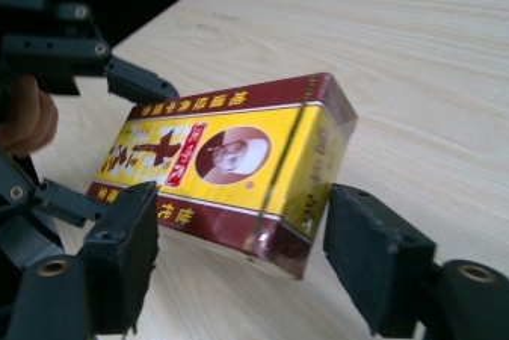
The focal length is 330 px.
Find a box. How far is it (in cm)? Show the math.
Pixel: (237, 147)
Edge pixels: (192, 240), (253, 85)
Apparent span = sqrt((253 - 192)**2 + (240 - 85)**2) = 167 px
Actual span ~ 6.1 cm
Depth = focal length * actual span / apparent span = 330 * 6.1 / 167 = 12.1 cm
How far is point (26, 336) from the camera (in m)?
0.049
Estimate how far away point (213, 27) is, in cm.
40.4
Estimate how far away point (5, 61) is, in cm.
15.4
